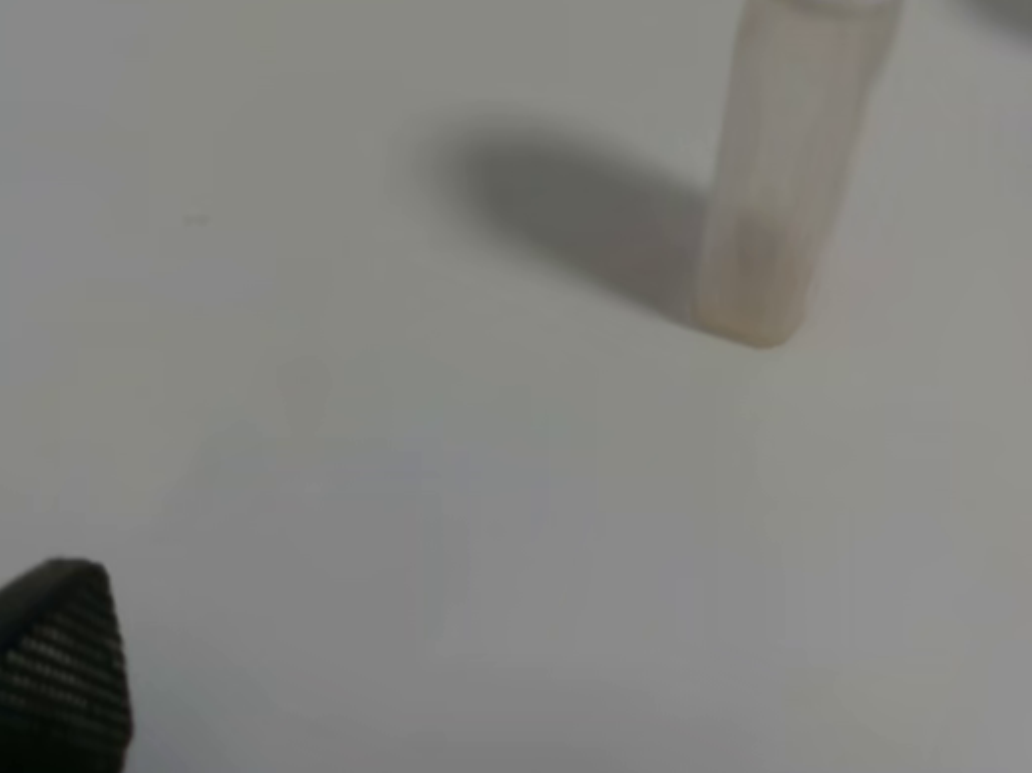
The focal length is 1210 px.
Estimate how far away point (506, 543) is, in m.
0.380
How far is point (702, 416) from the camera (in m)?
0.411
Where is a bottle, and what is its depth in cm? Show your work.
Location: (820, 14)
Edge pixels: (730, 88), (858, 124)
Size in pixels = √((858 - 730)² + (124 - 88)²) = 133 px
True size ≈ 3.9 cm
Distance from the camera = focal length × true size / size in pixels = 1210 × 3.9 / 133 = 35.5 cm
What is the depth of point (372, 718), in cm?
34.4
